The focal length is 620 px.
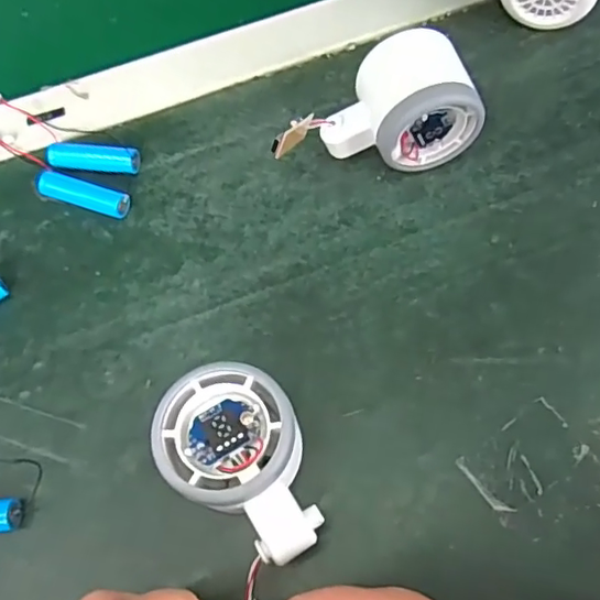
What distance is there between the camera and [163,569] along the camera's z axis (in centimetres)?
28.2

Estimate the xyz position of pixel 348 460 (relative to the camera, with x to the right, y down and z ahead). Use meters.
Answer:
(0.024, 0.079, 0.300)

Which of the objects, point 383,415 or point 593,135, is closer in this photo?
point 383,415

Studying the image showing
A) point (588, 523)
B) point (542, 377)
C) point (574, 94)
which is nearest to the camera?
point (588, 523)

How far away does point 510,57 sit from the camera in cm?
38.6

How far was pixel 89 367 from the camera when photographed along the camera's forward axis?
1.073 feet

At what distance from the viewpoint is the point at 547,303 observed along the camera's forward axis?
0.318 meters

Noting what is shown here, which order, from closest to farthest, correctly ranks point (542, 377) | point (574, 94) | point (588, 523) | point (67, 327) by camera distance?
1. point (588, 523)
2. point (542, 377)
3. point (67, 327)
4. point (574, 94)

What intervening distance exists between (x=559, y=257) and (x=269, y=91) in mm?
201

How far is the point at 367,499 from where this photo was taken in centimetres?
29.3

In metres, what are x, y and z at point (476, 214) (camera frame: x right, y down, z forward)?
(0.100, -0.049, 0.344)

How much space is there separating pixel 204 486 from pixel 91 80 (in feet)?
0.903

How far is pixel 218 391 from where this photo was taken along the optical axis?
0.881 ft

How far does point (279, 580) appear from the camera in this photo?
28.0 centimetres

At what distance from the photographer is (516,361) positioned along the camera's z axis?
12.10 inches

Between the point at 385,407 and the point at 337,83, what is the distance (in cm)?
20.8

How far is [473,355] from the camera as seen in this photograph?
31.1 cm

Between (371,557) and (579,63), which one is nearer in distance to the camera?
(371,557)

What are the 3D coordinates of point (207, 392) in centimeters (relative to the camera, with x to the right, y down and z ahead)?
(-4.0, 4.0, 26.8)

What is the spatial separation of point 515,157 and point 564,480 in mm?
184

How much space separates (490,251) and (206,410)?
0.580 ft

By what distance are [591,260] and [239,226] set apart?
0.195 m

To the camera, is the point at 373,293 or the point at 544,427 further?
the point at 373,293
